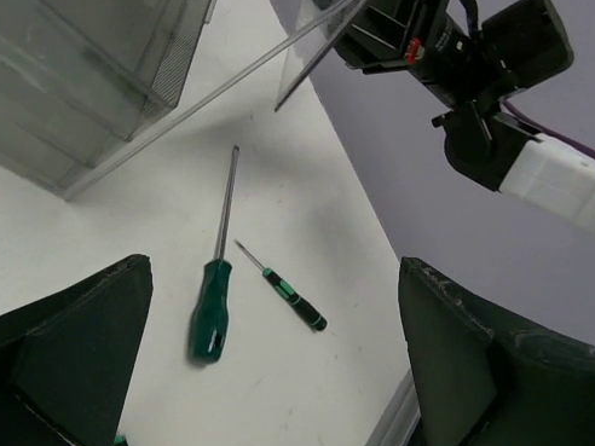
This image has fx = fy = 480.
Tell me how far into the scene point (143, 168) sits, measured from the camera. I'd say 44.1 centimetres.
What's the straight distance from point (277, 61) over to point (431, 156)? My estimate is 26.7 centimetres.
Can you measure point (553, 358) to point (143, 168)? I get 41.9 centimetres.
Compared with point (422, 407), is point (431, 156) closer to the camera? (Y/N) N
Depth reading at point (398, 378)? Its depth is about 65.3 centimetres.
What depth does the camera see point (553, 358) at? It's roughly 7.1 centimetres from the lens.
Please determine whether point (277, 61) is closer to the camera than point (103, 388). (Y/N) N
